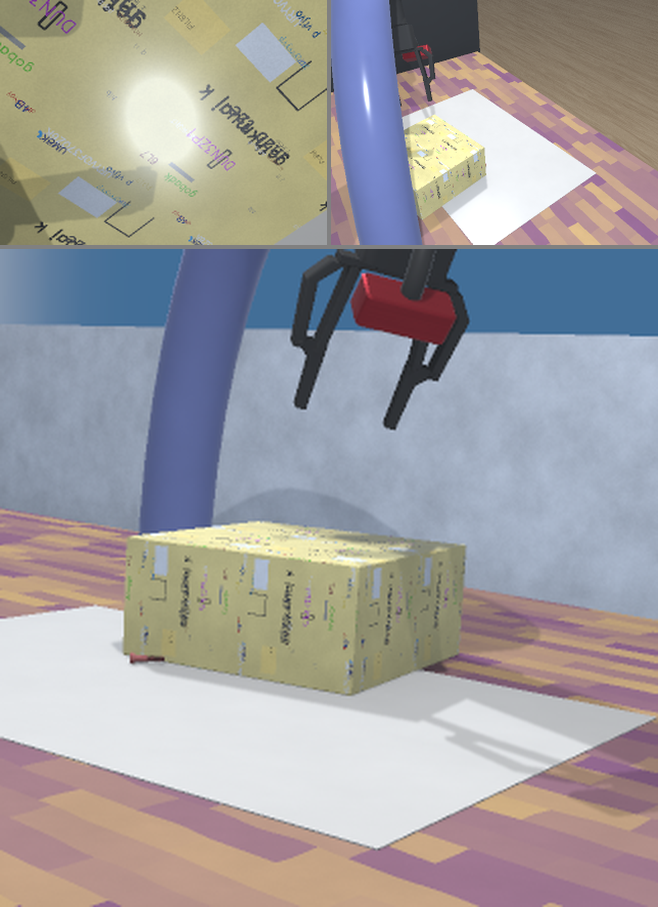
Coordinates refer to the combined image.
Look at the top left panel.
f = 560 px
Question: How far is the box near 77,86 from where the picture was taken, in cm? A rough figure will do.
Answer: ~18 centimeters

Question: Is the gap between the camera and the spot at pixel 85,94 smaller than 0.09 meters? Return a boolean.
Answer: False

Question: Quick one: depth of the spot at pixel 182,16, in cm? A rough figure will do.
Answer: ~17 centimeters

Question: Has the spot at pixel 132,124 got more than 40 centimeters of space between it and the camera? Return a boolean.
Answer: False

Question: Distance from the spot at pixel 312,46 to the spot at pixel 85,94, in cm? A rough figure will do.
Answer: ~7 centimeters

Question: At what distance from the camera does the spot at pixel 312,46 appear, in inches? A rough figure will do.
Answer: ~7 inches

